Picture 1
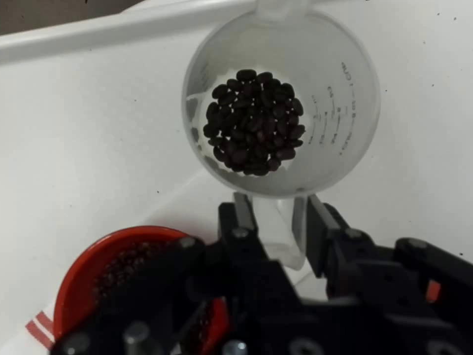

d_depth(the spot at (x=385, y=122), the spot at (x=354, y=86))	20.0 cm
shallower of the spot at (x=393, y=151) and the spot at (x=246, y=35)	the spot at (x=246, y=35)
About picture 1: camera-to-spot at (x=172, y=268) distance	10.6 cm
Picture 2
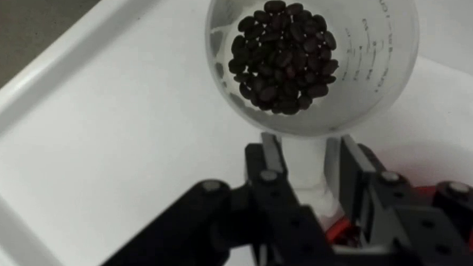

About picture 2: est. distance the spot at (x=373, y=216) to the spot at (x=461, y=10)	21.3 cm
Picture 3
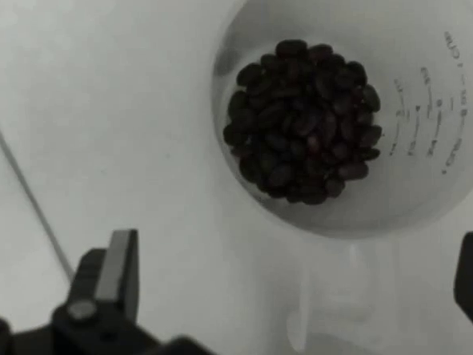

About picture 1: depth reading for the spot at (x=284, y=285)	9.5 cm
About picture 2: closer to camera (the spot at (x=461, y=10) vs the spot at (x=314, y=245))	the spot at (x=314, y=245)
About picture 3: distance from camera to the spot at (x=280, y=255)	25.7 cm
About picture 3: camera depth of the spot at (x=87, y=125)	24.8 cm
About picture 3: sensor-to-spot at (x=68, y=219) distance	24.8 cm
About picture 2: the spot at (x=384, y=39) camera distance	17.5 cm
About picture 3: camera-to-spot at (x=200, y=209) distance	25.3 cm
